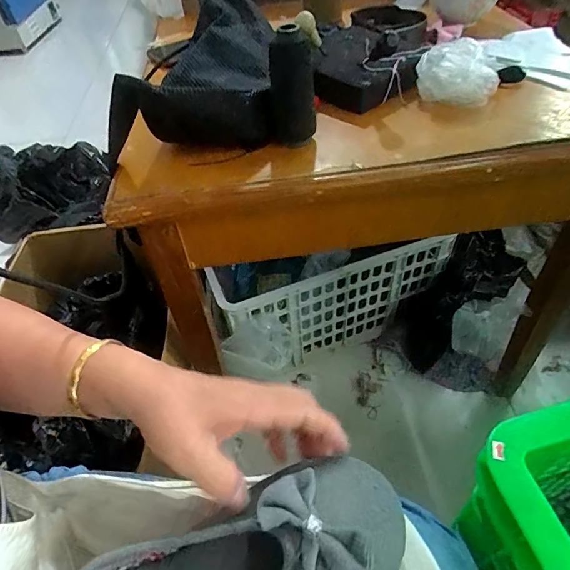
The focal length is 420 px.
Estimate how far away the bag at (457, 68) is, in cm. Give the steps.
Opposite edges: (416, 73), (497, 73)
Actual size ~ 9.6 cm
Size in pixels = 497 - 416 = 81 px
Depth = focal length * actual size / size in pixels = 420 * 9.6 / 81 = 49.8 cm
